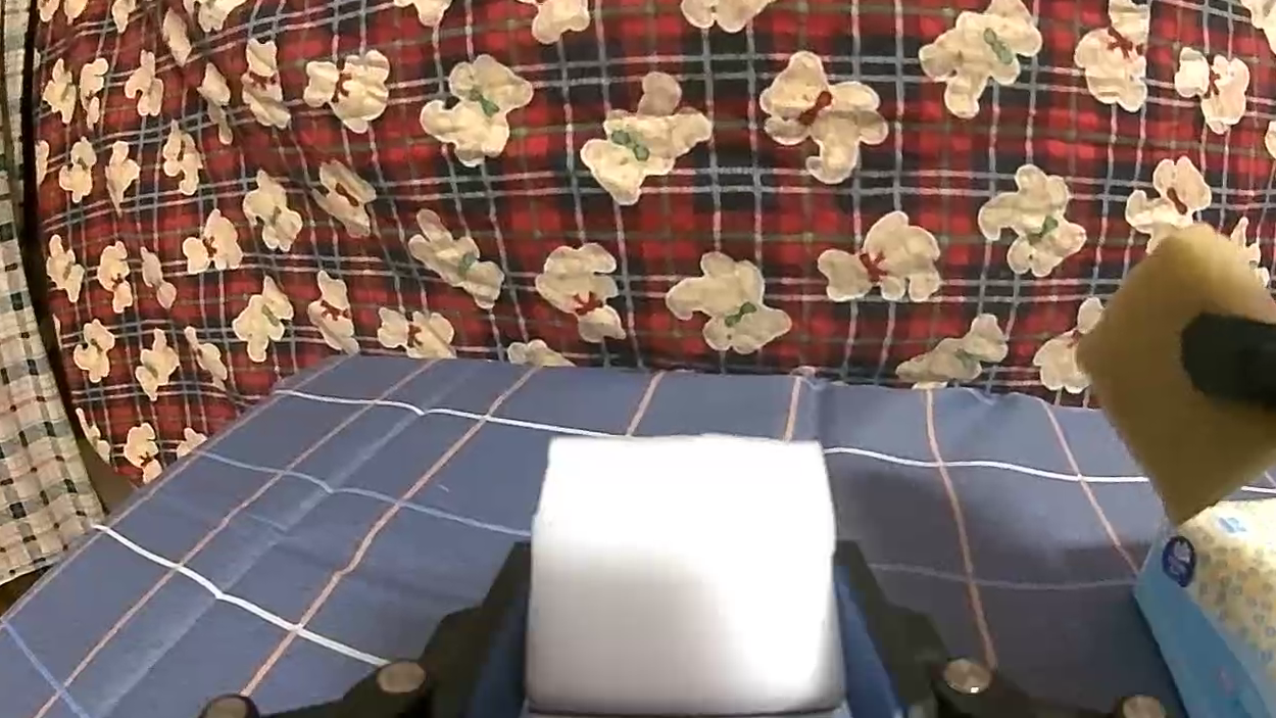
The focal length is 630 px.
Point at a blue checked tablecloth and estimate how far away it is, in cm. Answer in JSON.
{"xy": [295, 518], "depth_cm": 26.7}
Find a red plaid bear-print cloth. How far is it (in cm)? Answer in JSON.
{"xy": [703, 5], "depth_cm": 29.5}
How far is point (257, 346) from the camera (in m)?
0.49
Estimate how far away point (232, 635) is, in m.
0.19
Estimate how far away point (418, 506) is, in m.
0.28
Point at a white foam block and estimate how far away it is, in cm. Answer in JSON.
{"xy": [682, 578], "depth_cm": 10.3}
